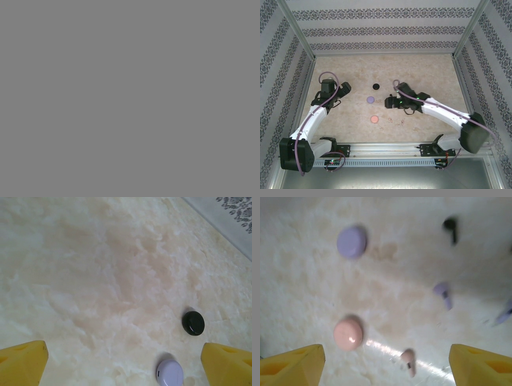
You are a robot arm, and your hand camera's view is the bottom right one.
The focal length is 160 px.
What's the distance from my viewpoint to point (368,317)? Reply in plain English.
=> Around 9.4 inches.
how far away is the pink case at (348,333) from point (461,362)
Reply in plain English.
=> The distance is about 7.2 inches.
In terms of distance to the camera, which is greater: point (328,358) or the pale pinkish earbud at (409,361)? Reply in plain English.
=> It's point (328,358).
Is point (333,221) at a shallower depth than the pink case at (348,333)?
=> no
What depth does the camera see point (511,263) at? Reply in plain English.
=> Roughly 6.5 inches from the viewpoint.
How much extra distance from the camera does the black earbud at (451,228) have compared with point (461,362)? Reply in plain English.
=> Roughly 4.1 inches farther from the camera.
